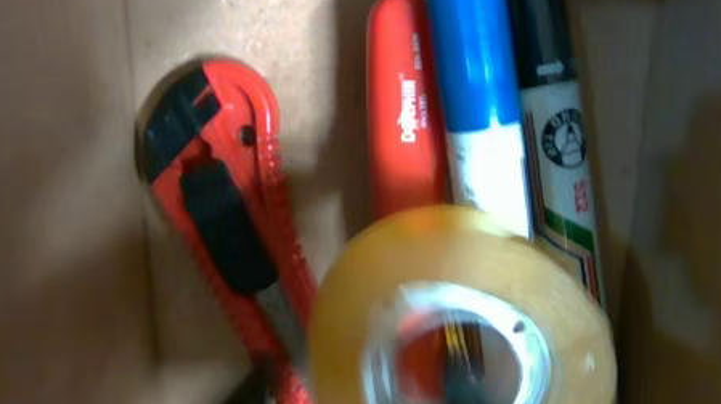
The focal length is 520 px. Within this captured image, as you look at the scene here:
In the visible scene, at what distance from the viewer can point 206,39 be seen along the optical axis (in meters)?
0.13

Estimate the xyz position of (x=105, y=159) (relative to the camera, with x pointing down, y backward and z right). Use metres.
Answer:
(-0.010, -0.119, -0.059)

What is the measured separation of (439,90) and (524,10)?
0.03 meters

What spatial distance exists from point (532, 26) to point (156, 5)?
0.09 m

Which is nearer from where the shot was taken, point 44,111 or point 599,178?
point 44,111

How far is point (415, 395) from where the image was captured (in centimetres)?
8.6

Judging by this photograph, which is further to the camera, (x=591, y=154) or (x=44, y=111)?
(x=591, y=154)

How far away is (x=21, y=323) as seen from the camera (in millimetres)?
87

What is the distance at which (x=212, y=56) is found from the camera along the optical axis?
0.13 metres

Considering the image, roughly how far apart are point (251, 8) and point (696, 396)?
0.13m

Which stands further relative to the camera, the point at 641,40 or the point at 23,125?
the point at 641,40

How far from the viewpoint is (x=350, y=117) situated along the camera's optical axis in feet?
0.43

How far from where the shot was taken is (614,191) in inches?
5.15

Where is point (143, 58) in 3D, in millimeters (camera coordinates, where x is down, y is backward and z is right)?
(-37, -130, -55)

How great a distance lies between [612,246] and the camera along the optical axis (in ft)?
0.44

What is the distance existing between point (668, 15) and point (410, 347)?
9.6 centimetres

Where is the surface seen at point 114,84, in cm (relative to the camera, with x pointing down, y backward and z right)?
(-2.9, -12.4, -6.0)

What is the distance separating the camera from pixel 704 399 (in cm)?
10.4

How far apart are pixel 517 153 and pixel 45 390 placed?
99 millimetres

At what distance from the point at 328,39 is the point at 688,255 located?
93 mm

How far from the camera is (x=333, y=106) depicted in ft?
0.43
